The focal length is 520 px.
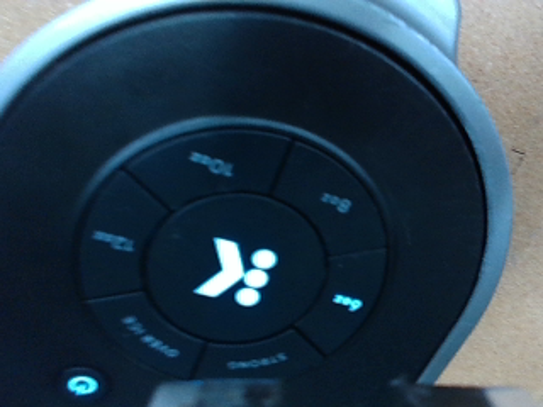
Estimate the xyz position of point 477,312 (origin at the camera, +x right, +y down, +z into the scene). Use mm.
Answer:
(47, 26, 124)

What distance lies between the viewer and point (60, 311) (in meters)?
0.113

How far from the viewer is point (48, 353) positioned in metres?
0.119

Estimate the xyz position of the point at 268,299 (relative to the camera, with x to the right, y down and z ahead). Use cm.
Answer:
(-0.3, 2.1, 11.5)

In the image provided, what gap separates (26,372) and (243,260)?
0.059 m

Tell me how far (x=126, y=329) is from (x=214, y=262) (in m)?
0.027

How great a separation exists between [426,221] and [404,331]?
30mm

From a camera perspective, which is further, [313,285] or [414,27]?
[313,285]

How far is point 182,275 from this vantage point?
110mm

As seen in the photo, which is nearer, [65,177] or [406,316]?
[65,177]

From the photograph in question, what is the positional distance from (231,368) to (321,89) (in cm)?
7.0

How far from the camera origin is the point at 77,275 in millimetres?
109

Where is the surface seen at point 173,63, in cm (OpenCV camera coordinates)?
(-1.9, -2.4, 9.1)

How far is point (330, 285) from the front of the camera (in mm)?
114

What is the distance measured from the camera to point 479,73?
0.411 m

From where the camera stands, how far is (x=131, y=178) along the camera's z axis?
10.0cm

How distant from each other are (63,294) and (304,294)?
0.052m

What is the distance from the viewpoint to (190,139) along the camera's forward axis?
0.318ft

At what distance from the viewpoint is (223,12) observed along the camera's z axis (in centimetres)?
8.8

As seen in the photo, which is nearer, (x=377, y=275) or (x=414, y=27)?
(x=414, y=27)
